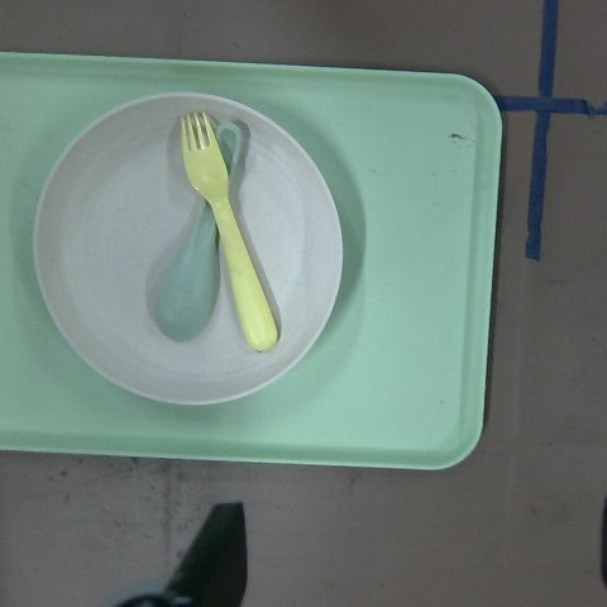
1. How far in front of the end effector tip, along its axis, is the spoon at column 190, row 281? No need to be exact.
25 centimetres
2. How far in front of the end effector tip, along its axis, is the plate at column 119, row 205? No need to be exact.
25 centimetres
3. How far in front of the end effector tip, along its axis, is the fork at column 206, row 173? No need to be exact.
23 centimetres
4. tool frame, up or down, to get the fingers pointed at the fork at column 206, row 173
up
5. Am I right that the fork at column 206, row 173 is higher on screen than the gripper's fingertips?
yes
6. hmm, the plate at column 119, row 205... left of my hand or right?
left
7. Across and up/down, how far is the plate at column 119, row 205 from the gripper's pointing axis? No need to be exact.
19 centimetres to the left / 10 centimetres up
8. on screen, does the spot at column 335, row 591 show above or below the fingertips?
below
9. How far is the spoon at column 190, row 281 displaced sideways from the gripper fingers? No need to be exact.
14 centimetres to the left
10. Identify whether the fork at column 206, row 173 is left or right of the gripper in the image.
left
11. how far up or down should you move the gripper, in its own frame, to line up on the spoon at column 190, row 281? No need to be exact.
5 centimetres up
